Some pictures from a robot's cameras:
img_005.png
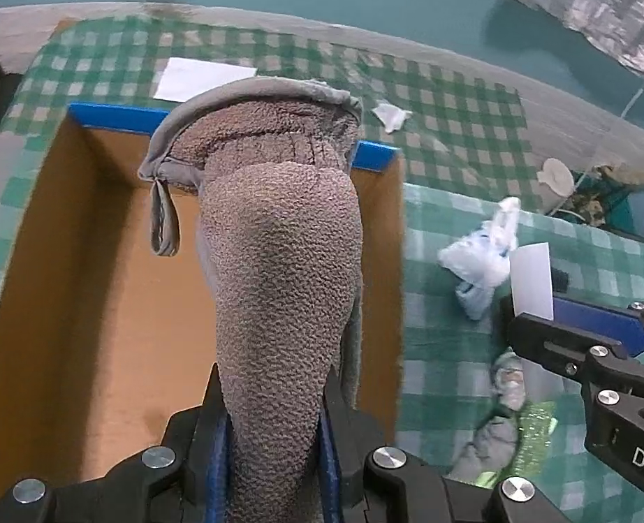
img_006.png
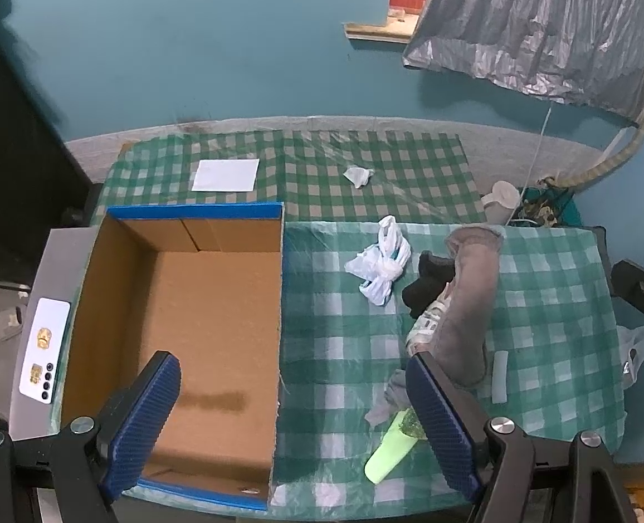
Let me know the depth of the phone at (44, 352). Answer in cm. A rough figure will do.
36 centimeters, roughly.
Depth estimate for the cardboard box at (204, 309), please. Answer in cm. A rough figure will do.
Roughly 42 centimeters.
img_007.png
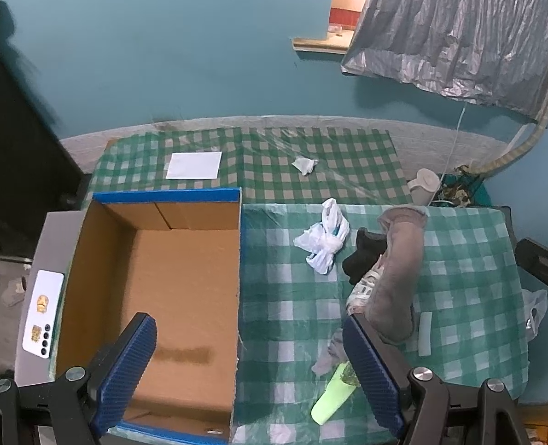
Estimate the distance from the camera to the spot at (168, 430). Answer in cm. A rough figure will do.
23 centimeters from the camera.
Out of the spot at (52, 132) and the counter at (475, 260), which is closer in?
Going with the counter at (475, 260).
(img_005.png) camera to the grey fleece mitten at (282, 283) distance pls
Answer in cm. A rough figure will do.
About 10 centimeters from the camera.
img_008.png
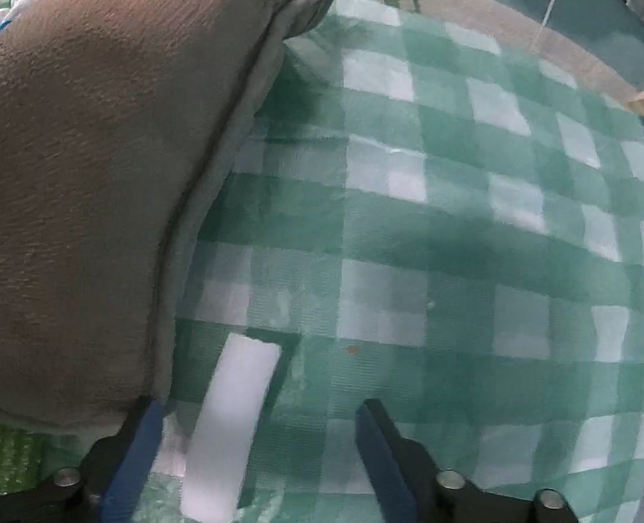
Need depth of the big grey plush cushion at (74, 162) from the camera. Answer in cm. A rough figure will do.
7 centimeters, roughly.
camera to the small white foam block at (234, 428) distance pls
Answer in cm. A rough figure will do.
Close to 12 centimeters.
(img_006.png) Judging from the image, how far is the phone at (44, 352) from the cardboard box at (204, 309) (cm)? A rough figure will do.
27 centimeters or so.
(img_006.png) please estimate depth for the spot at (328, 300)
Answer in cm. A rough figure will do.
Looks like 43 centimeters.
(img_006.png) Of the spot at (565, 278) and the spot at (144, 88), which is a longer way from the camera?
My answer is the spot at (144, 88).
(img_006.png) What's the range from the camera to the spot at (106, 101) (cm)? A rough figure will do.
Looks like 83 centimeters.
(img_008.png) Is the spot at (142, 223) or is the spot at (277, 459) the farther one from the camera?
The spot at (277, 459) is farther.
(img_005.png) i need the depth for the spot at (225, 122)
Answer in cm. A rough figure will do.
It's roughly 12 centimeters from the lens.
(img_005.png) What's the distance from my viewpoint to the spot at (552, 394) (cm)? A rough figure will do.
Its depth is about 36 centimeters.
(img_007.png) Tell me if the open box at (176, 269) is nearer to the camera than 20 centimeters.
No.
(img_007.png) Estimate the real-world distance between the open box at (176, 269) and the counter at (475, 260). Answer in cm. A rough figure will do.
approx 54 centimeters
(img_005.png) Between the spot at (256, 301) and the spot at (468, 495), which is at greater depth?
The spot at (256, 301) is more distant.
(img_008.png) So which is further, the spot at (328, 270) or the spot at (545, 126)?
My answer is the spot at (545, 126).
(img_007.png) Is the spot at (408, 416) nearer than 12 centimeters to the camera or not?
Yes.
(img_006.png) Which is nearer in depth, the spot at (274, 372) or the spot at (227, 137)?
The spot at (274, 372) is nearer.
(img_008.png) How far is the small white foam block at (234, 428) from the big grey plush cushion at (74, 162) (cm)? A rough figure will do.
Best guess: 10 centimeters.
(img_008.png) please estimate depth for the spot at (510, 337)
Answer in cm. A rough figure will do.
Roughly 15 centimeters from the viewpoint.
